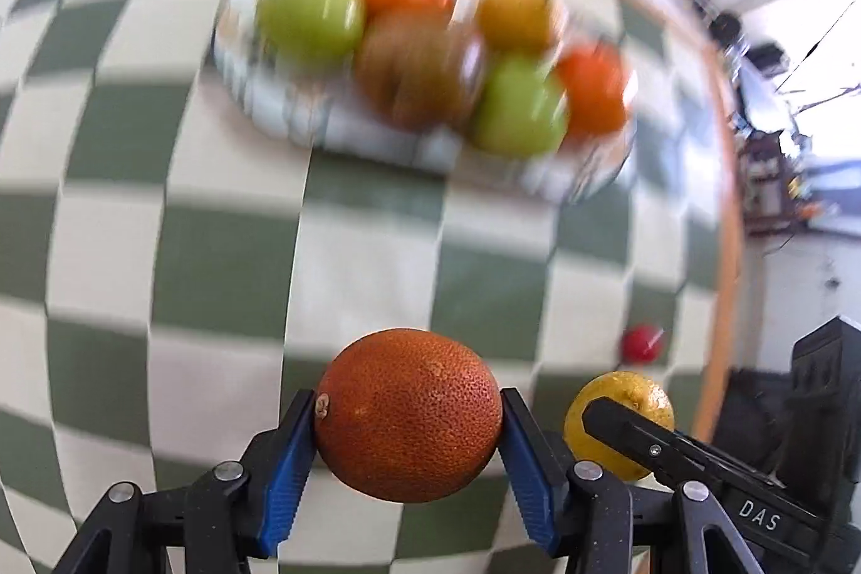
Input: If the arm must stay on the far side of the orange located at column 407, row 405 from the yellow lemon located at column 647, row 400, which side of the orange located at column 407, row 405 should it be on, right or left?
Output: left
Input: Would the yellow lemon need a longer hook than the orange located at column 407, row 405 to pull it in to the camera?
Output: yes
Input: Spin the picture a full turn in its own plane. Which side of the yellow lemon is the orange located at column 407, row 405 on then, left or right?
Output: left
